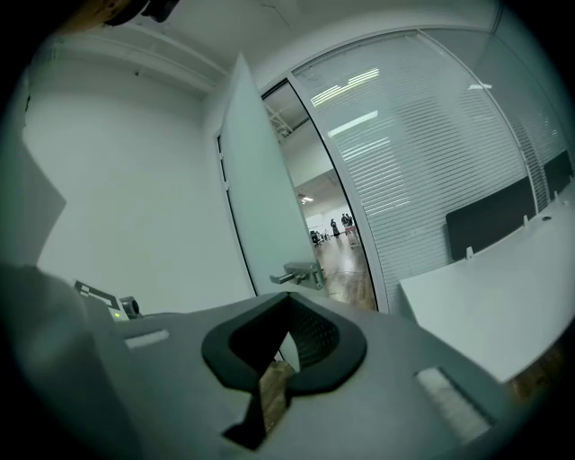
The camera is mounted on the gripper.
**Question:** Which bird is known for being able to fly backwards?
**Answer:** The hummingbird

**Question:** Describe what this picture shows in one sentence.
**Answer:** A wide-angle camera view over a gripper shows a pale office room with a frosted door standing ajar, a glass partition and a white work surface on the right.

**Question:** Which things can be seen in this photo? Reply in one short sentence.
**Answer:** There is a door with a handle, a glass wall, a white table, dark panels, a black and grey gripper, and some people far away.

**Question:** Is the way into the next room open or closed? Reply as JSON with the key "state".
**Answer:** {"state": "open"}

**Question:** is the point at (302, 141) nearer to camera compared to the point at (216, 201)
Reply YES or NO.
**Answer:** NO

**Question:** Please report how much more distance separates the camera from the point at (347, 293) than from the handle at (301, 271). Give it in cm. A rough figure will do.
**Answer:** ~142 centimetres

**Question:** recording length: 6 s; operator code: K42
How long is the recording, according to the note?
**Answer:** 6 seconds

